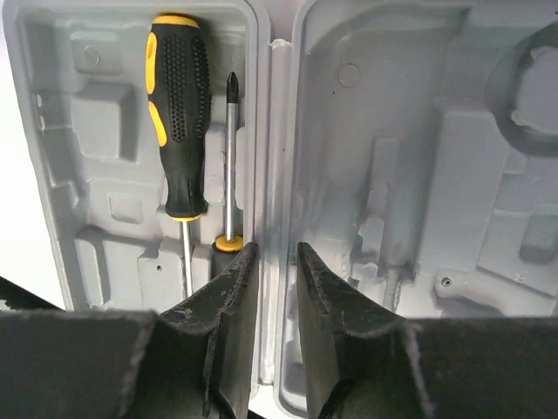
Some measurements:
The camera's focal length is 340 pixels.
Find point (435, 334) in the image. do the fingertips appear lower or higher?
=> higher
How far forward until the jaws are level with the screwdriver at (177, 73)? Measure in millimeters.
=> 42
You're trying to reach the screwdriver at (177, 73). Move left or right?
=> left
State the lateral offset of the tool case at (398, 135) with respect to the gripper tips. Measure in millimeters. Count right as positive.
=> 48
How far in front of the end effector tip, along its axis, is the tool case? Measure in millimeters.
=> 27
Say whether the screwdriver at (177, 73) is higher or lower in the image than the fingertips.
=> higher
